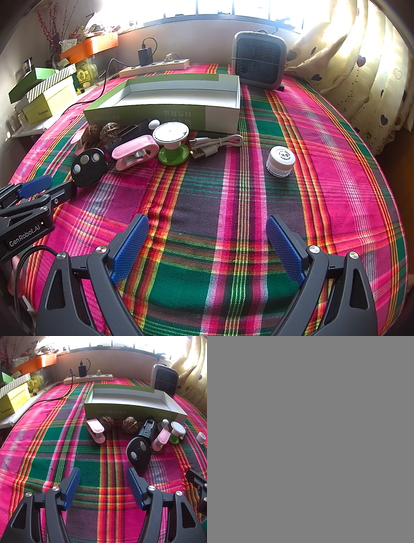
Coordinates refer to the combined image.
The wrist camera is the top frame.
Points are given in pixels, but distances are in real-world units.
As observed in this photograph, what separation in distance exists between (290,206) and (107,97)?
1.089 ft

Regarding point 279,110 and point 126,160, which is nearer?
point 126,160

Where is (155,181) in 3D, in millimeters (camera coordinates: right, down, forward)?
(-47, 7, 143)

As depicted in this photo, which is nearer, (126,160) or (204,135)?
(126,160)

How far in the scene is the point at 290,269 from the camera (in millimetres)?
66

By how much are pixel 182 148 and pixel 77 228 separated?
0.441ft

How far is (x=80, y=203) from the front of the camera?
0.125 meters

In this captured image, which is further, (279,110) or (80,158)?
(279,110)

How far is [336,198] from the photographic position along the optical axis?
0.412ft

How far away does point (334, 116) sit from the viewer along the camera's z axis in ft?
0.842

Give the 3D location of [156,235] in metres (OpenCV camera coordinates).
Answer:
(-0.037, 0.047, 0.111)

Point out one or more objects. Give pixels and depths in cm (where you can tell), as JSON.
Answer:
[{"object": "round black remote", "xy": [89, 168], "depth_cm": 13.2}, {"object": "power strip", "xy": [155, 67], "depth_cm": 42.5}, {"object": "curtain", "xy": [362, 64]}, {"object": "white USB cable", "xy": [215, 144]}, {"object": "small white jar", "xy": [281, 161], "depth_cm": 13.5}, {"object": "grey heater", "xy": [259, 61], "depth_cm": 25.3}]

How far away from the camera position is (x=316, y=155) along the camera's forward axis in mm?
168

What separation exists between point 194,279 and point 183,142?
0.139 m

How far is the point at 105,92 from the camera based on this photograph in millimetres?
342

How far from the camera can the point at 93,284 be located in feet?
0.133

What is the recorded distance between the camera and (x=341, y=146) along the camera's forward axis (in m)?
0.183

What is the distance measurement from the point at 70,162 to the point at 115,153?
0.108 m
